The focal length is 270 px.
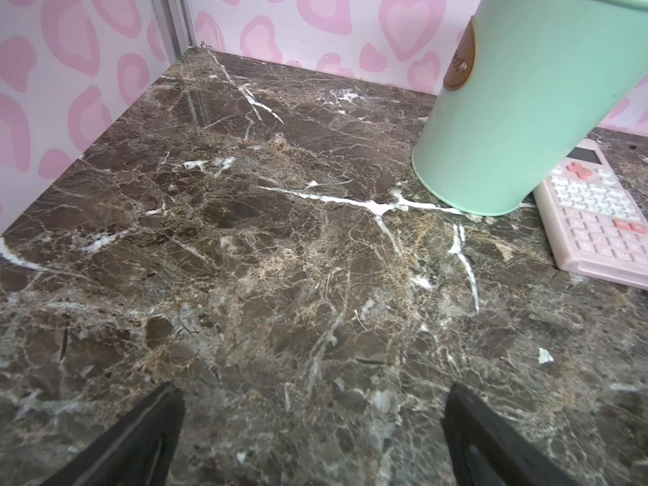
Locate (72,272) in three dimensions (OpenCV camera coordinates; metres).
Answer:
(-0.161, 0.018, 0.166)

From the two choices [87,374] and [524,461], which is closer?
[524,461]

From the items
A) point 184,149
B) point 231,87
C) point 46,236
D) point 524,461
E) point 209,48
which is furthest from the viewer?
point 209,48

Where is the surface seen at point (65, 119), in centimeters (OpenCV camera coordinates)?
(-25.2, -11.3, 25.3)

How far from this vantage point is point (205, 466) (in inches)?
4.95

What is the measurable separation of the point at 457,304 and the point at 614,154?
29.4 cm

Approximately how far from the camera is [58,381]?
13.5 centimetres

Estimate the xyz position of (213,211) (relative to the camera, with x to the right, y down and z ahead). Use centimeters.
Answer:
(-8.5, -2.2, 20.6)

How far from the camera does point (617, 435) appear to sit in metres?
0.157

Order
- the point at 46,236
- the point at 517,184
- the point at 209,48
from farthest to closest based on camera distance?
the point at 209,48
the point at 517,184
the point at 46,236

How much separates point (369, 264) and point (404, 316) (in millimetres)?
40

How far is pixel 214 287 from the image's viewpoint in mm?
174

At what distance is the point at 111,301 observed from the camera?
16.0 centimetres

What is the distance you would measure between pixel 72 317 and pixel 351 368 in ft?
0.542

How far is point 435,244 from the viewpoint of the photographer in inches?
8.46

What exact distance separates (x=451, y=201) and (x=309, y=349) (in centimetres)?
16.8

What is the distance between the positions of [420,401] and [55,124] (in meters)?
0.371

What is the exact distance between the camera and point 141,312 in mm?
159

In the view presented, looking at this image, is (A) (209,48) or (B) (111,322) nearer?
(B) (111,322)

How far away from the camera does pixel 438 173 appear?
0.234 metres

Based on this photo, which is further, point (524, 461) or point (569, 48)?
point (569, 48)

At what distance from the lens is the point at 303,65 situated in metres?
0.367

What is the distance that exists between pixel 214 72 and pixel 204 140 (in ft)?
0.413
